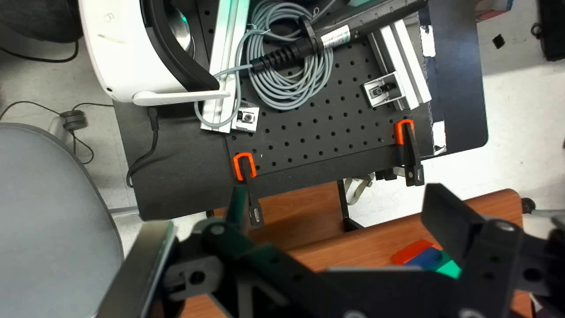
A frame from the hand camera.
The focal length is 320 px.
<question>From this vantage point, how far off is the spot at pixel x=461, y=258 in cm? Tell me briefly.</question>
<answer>About 12.8 cm from the camera.</answer>
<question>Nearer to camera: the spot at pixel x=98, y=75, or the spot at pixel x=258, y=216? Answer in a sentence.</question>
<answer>That would be the spot at pixel x=98, y=75.</answer>
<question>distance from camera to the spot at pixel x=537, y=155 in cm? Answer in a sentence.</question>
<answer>Its depth is about 155.5 cm.</answer>
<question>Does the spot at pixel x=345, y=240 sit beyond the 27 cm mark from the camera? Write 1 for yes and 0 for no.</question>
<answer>1</answer>
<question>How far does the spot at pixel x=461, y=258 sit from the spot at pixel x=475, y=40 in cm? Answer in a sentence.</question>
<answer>I get 56.9 cm.</answer>
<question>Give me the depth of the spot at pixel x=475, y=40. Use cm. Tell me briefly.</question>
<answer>Roughly 56.7 cm.</answer>
